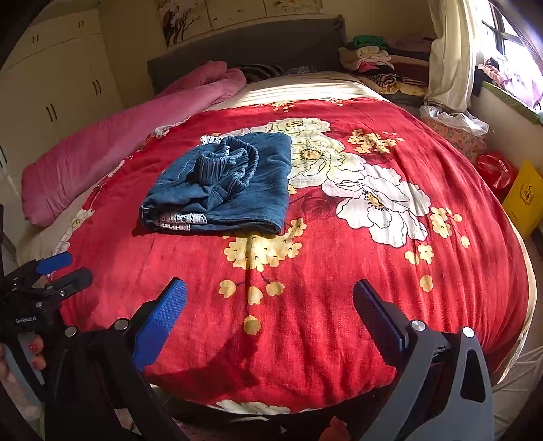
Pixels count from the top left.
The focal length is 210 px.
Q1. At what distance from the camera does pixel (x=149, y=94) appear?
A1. 195.2 cm

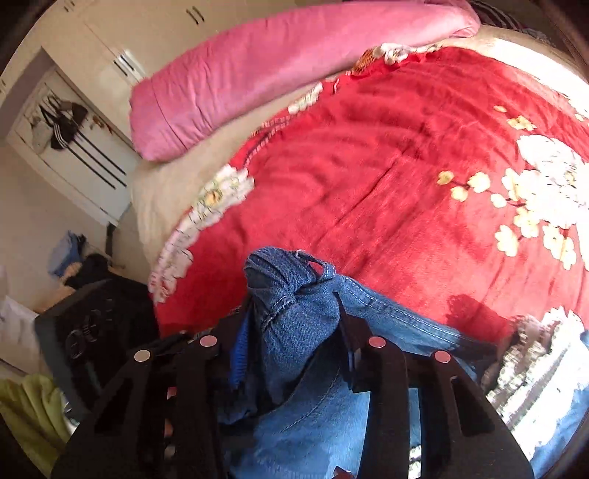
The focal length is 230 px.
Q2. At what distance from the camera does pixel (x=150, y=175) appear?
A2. 54.8 cm

